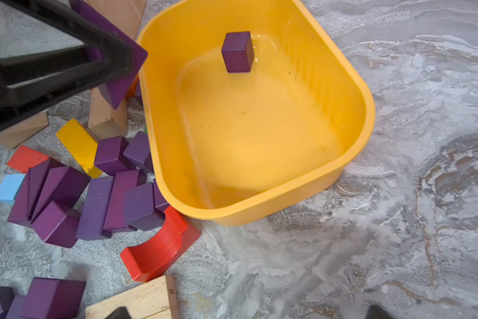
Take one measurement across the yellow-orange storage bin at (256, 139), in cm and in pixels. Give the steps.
Real size ~ 16.1 cm
Edge pixels: (150, 144), (341, 52)
Apparent size = sqrt((341 - 150)**2 + (144 - 52)**2) = 212 px
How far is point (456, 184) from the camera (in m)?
0.19
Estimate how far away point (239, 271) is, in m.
0.20
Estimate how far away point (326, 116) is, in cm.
22.8
